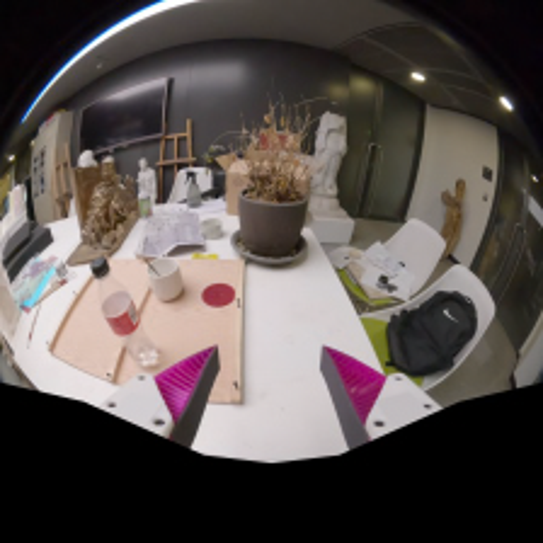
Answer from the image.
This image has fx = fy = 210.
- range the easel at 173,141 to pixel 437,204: 4736mm
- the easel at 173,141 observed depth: 2013mm
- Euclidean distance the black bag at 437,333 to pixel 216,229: 971mm
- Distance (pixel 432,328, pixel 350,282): 553mm
